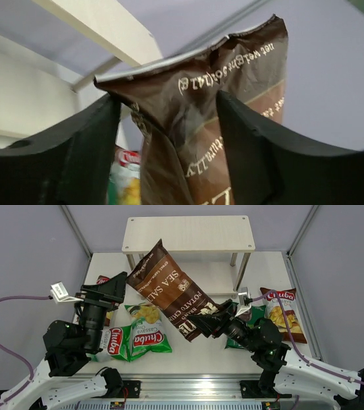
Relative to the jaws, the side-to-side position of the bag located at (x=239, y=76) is 0.041 m to the right.
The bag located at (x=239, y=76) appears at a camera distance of 0.156 m.
